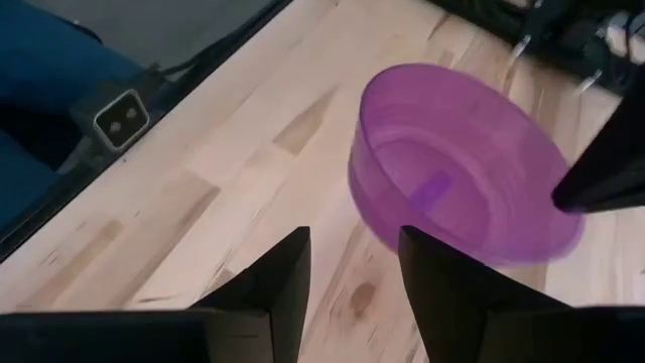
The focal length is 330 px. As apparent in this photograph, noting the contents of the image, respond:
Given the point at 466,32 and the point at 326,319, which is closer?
the point at 326,319

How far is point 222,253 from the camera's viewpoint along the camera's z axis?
10.90 inches

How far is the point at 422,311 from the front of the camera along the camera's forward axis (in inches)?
3.40

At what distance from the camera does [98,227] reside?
269 millimetres

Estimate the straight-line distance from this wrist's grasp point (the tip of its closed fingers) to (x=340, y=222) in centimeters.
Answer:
20.1

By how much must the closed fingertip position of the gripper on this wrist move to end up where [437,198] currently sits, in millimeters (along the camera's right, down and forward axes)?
(52, -10, 80)

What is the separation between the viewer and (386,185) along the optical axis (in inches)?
5.78

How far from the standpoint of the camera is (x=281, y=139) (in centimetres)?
34.2

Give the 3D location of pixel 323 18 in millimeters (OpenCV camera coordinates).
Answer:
(-8, -227, 451)

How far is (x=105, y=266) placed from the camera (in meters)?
0.256

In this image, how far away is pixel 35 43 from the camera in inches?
22.79

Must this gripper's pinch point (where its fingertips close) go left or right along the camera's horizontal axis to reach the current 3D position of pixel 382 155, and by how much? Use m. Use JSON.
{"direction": "right", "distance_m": 0.021}

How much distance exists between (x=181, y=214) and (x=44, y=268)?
104 mm

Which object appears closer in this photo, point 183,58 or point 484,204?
point 484,204

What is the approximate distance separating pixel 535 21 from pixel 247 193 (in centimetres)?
49.3

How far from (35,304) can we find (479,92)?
33.9cm

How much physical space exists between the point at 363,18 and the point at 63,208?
1.379 feet

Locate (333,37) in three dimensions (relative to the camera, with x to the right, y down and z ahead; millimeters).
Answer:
(6, -193, 434)

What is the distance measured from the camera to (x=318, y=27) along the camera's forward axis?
43.9 cm

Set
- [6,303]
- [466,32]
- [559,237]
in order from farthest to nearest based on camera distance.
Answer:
1. [466,32]
2. [6,303]
3. [559,237]

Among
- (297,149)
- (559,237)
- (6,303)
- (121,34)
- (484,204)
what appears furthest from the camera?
(121,34)

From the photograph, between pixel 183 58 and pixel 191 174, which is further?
pixel 183 58

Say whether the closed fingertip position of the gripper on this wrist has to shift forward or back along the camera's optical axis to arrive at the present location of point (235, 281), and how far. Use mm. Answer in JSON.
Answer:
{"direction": "back", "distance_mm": 41}

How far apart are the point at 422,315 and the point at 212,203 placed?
0.247 meters

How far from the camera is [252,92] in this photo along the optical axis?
1.198 ft

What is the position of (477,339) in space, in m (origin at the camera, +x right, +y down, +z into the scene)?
(0.028, 0.030, 0.062)

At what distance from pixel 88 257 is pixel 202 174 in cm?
11.0
